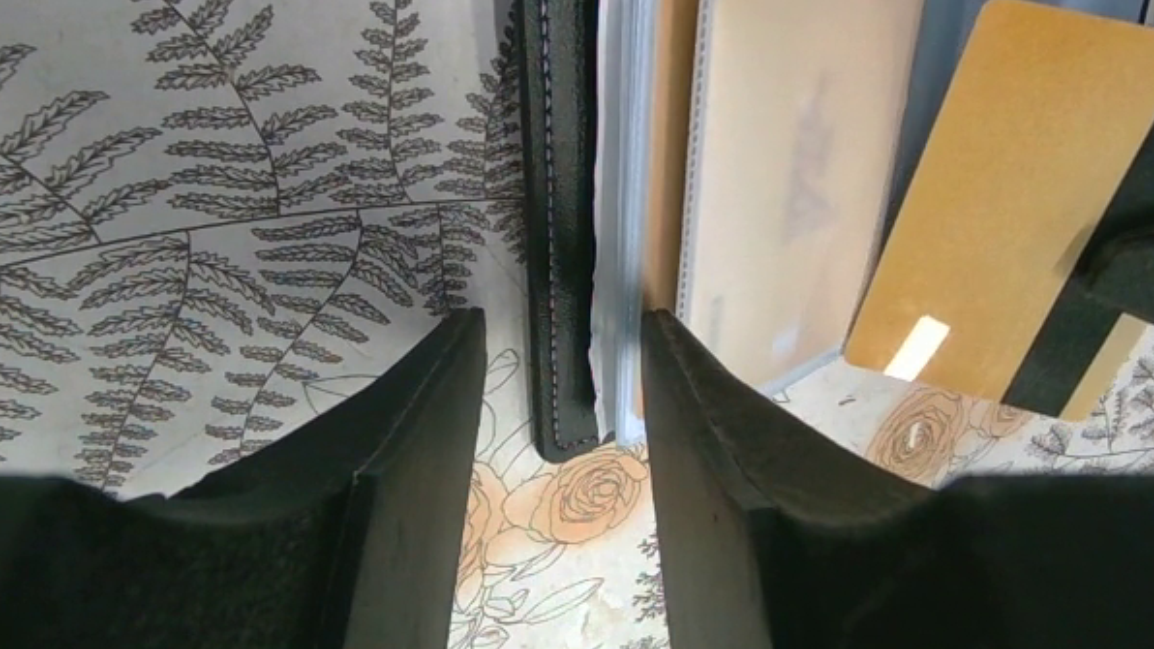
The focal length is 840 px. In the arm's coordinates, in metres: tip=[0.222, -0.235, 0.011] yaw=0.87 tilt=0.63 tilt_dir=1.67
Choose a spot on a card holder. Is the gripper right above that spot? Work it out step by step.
Card holder: at (560, 171)
Spot straight below the gripper: (559, 317)
Error right in the image ≈ 0.000 m
Error up in the image ≈ 0.028 m
Image right, in the arm's axes = (cos(yaw), sin(yaw)) = (cos(0.87), sin(0.87)) = (0.645, 0.764)
Image up, in the arm's axes = (-sin(yaw), cos(yaw)) = (-0.764, 0.645)
Move = error right × image right + error up × image up = 0.000 × (0.645, 0.764) + 0.028 × (-0.764, 0.645) = (-0.021, 0.018) m
Target = tip + move = (0.222, -0.235) + (-0.021, 0.018) = (0.201, -0.217) m
Length of the move = √((-0.021)² + 0.018²) = 0.028 m
Lined up (within 0.02 m)? 0.028 ≥ 0.02, so no
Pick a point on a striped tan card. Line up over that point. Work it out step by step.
Striped tan card: at (1029, 190)
Spot straight below the gripper: (559, 317)
Error right in the image ≈ 0.088 m
Error up in the image ≈ 0.018 m
Image right, in the arm's axes = (cos(yaw), sin(yaw)) = (cos(0.87), sin(0.87)) = (0.645, 0.764)
Image up, in the arm's axes = (-sin(yaw), cos(yaw)) = (-0.764, 0.645)
Move = error right × image right + error up × image up = 0.088 × (0.645, 0.764) + 0.018 × (-0.764, 0.645) = (0.043, 0.079) m
Target = tip + move = (0.222, -0.235) + (0.043, 0.079) = (0.265, -0.156) m
Length of the move = √(0.043² + 0.079²) = 0.090 m
Already lined up (within 0.02 m)? 0.090 ≥ 0.02, so no
